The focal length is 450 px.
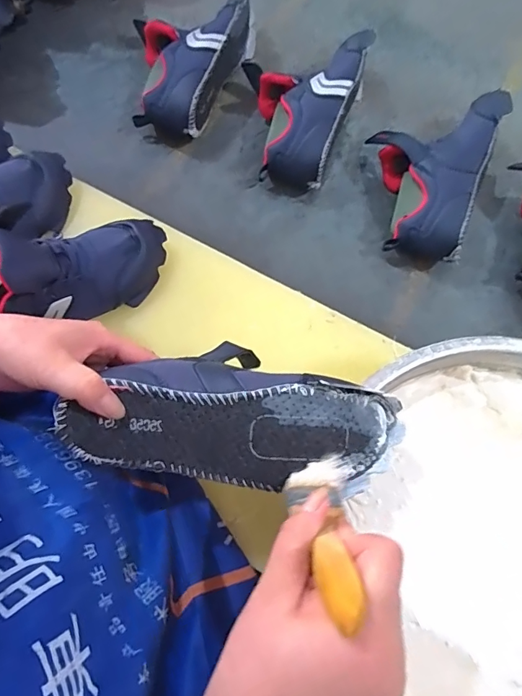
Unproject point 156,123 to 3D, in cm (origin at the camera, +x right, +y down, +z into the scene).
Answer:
(-14.0, -29.4, 56.9)

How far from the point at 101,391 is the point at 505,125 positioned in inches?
26.43

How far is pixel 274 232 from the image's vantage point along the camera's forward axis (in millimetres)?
586

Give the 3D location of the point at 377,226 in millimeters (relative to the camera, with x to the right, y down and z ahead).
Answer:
(148, -158, 592)

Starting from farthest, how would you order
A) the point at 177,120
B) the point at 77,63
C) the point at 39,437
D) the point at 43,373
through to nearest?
the point at 77,63, the point at 177,120, the point at 39,437, the point at 43,373

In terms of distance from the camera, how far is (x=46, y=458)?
316 millimetres

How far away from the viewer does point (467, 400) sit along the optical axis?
1.388ft

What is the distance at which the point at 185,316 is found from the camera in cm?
48.5

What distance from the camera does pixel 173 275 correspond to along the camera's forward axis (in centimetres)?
48.6

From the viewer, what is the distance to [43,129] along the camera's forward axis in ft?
1.938

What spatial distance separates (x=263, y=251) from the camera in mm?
581

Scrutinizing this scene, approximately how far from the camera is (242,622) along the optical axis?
0.231 m

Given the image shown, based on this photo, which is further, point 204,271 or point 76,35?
point 76,35

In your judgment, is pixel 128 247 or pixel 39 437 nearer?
pixel 39 437

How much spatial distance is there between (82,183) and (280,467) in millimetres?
408

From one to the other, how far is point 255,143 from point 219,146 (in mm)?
50

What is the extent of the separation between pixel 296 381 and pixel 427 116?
54.0 cm

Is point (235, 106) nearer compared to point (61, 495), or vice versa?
point (61, 495)

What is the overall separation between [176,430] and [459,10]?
808 mm

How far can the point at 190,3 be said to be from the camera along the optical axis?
0.658 metres

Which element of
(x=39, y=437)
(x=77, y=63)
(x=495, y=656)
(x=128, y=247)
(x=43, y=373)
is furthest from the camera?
(x=77, y=63)

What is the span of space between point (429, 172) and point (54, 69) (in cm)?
53.8

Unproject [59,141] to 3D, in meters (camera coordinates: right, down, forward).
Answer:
(-0.280, -0.285, 0.591)
